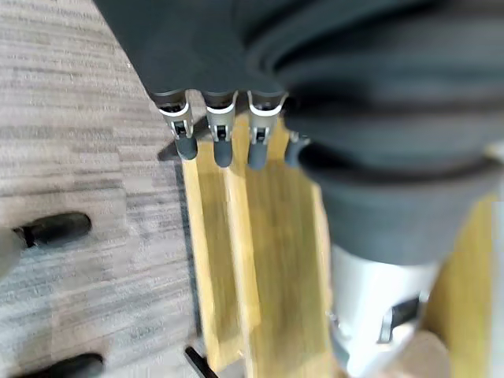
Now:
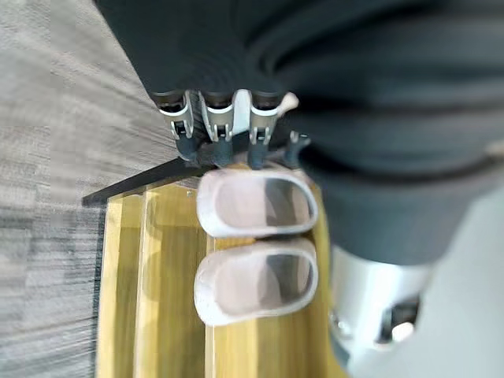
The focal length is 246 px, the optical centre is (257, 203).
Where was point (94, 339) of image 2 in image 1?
[193, 275]
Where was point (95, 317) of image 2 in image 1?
[190, 258]
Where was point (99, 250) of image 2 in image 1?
[181, 199]
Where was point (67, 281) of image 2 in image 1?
[161, 229]
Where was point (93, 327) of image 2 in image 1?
[189, 266]
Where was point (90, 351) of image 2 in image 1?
[191, 286]
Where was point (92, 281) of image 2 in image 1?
[181, 228]
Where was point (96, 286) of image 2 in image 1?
[185, 232]
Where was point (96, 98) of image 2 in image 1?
hidden
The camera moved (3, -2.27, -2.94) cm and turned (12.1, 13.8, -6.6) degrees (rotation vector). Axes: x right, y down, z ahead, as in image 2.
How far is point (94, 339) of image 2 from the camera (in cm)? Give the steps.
Match in image 1: (193, 275)
Lens distortion: small
Corrected for the turn = (193, 275) rotated by (-12.1, -13.8, 6.6) degrees = (101, 335)
Parallax in x = 101 - 94 = 7 px, too small to triangulate
Estimated depth ≈ 59.7 cm
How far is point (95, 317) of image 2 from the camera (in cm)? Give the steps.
Match in image 1: (190, 258)
Lens distortion: small
Corrected for the turn = (190, 258) rotated by (-12.1, -13.8, 6.6) degrees = (101, 312)
Parallax in x = 101 - 95 = 6 px, too small to triangulate
Estimated depth ≈ 60.2 cm
